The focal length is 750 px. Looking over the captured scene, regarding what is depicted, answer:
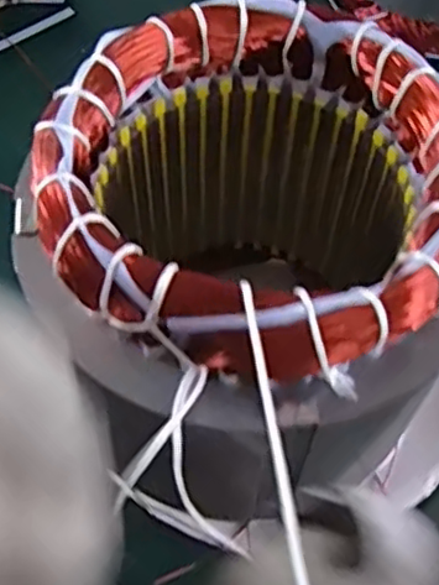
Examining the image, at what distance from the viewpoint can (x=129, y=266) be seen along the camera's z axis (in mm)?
200

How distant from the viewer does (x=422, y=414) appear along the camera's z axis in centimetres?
34.4

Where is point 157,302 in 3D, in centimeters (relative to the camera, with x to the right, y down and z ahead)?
(-1.6, 0.2, 19.7)

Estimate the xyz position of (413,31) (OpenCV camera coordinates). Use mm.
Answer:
(131, -176, 487)

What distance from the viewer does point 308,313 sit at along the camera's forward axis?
0.192 metres

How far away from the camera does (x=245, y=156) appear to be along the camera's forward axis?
293 millimetres

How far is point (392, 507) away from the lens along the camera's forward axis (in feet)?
0.551

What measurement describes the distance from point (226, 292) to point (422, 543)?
0.074 metres

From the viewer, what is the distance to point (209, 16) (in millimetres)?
258

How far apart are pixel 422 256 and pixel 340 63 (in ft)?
0.309

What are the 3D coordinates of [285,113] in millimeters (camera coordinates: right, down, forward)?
(25, -69, 279)

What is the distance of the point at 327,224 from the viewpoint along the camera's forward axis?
0.943ft

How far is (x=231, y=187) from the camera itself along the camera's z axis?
300 millimetres

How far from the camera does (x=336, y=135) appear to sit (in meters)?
0.275
